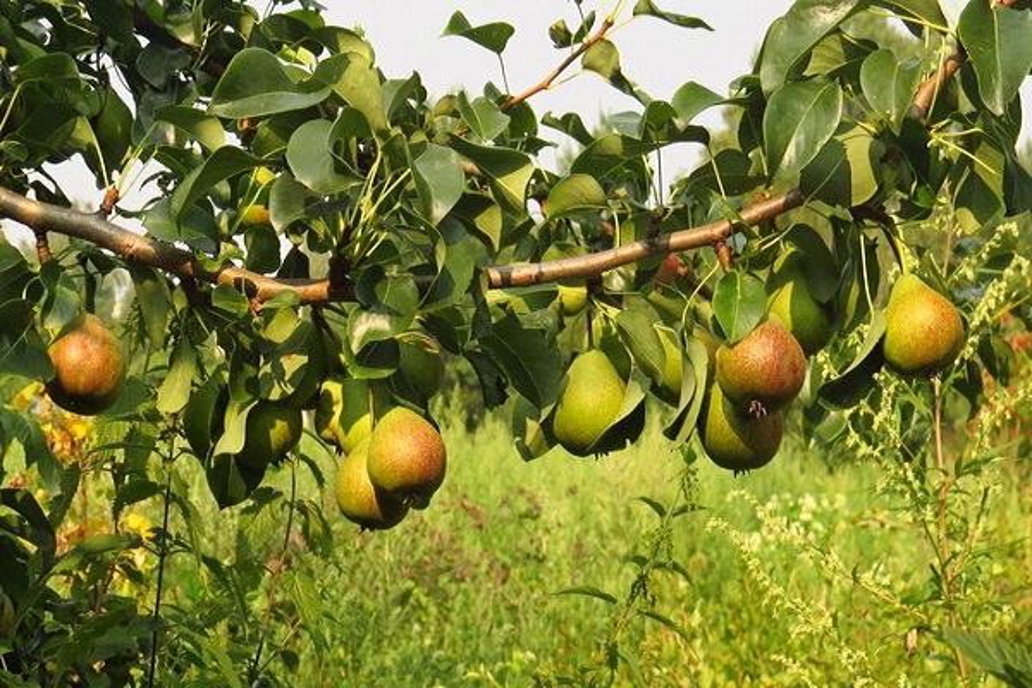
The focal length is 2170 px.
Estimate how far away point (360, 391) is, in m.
1.576
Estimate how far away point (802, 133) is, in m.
1.433
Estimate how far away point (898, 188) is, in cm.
153.9
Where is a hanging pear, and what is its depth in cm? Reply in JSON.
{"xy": [921, 329], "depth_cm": 153.0}
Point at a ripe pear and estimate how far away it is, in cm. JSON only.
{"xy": [587, 403], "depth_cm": 159.5}
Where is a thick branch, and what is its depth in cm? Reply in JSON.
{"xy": [638, 248], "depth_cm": 153.9}
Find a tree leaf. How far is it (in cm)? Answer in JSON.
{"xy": [262, 88], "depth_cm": 146.8}
